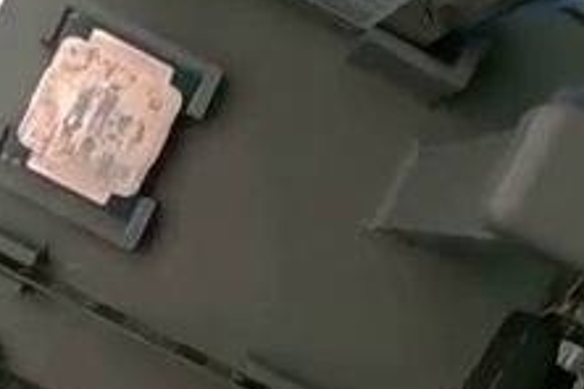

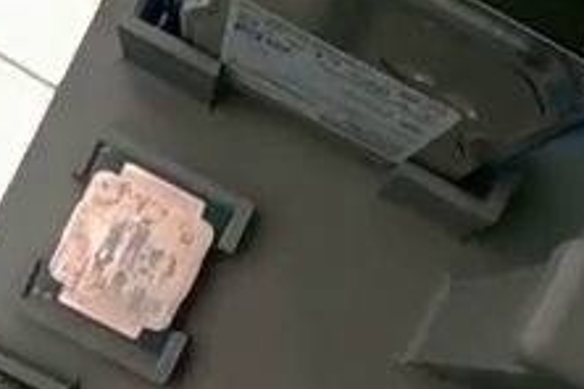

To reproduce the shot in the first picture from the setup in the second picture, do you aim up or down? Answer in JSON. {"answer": "down"}
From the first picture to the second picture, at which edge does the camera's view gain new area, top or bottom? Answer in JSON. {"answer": "top"}
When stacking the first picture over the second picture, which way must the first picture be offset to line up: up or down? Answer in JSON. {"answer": "down"}
